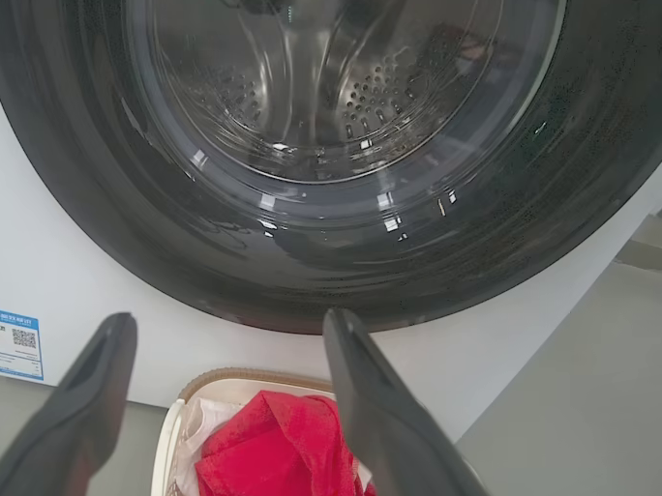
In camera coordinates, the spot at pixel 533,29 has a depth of 34.9 cm.
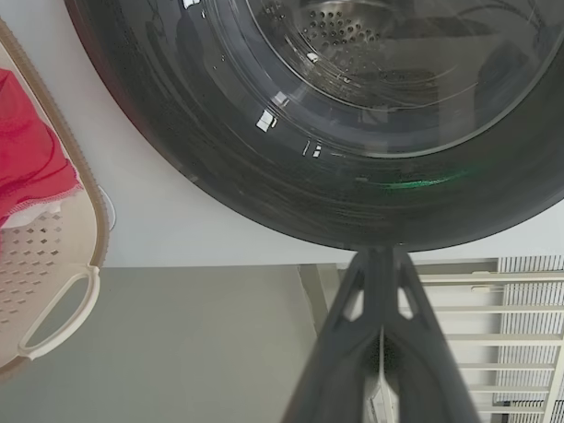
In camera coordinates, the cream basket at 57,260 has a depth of 50.9 cm.
